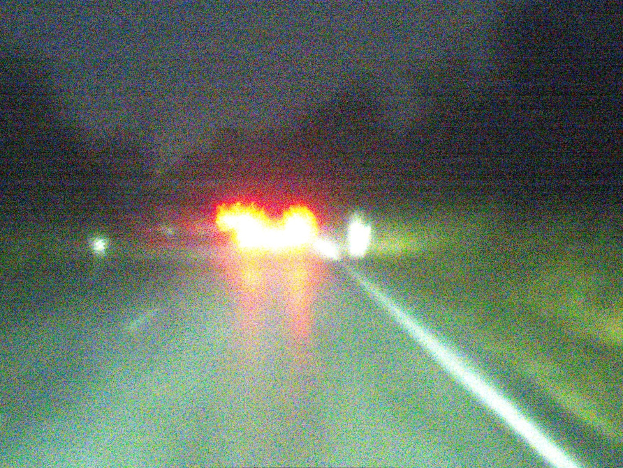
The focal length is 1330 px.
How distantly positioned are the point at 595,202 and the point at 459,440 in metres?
26.3

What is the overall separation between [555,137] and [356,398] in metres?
30.5

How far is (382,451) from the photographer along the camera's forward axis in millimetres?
8438

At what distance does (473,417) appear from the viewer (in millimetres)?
10057

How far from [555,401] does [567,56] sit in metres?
27.5

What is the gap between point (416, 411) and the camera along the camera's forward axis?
10.1 metres

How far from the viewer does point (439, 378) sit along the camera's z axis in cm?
1217

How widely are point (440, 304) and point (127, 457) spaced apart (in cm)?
1352

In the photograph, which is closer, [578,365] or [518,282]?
[578,365]

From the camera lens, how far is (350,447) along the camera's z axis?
8658 mm

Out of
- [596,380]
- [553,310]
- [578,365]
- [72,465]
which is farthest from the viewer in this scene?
[553,310]

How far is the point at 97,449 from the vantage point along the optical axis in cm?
848

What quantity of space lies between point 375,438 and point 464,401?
1692mm

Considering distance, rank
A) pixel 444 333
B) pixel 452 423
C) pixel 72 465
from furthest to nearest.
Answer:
1. pixel 444 333
2. pixel 452 423
3. pixel 72 465

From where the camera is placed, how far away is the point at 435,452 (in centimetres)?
848

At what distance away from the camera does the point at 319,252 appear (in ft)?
120

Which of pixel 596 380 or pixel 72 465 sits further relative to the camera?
pixel 596 380

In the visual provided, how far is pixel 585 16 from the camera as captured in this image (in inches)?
1394

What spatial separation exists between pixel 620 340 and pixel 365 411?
24.5 feet

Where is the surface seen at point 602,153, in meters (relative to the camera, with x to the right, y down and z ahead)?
(7.01, -1.92, 32.21)

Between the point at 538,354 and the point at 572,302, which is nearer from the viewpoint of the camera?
the point at 538,354

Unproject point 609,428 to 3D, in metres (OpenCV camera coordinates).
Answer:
(2.08, 1.34, 9.31)

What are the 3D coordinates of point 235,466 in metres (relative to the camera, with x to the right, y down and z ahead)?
(-0.45, 1.38, 7.99)
